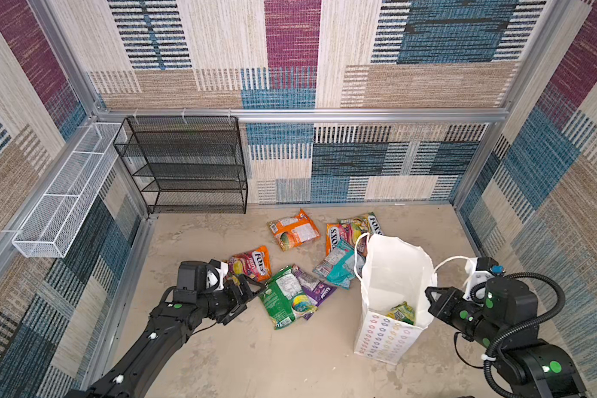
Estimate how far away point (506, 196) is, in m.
1.012
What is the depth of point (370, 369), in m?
0.858
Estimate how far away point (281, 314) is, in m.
0.915
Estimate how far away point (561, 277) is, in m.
0.809
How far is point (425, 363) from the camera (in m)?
0.866
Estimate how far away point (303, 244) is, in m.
1.115
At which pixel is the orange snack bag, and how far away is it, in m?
(292, 232), 1.117 m
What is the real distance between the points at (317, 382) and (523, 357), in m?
0.497
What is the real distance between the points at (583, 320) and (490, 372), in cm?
45.1
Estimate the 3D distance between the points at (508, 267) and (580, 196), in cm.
31.8
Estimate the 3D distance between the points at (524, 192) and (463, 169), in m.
0.278
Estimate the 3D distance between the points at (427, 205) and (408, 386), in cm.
71.8
